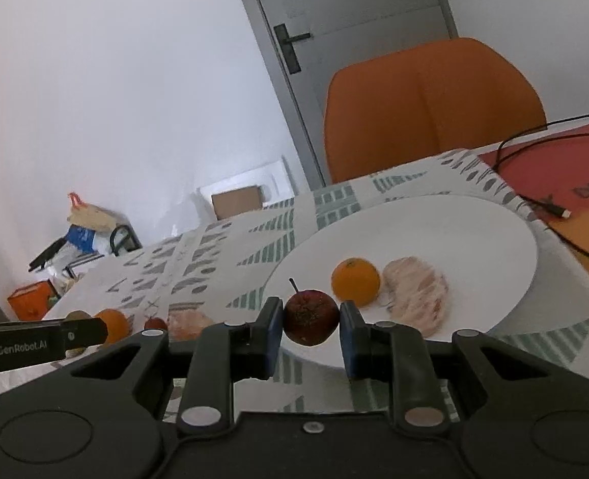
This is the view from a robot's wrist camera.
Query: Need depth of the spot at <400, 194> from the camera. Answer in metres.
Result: 0.441 metres
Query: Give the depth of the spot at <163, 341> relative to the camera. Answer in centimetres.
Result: 8.7 centimetres
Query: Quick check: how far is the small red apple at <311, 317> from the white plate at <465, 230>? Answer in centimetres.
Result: 21.4 centimetres
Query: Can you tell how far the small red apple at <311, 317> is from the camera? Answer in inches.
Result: 5.0 inches
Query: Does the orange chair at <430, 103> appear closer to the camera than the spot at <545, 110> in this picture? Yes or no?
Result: yes
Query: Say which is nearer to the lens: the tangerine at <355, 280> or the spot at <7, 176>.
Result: the tangerine at <355, 280>
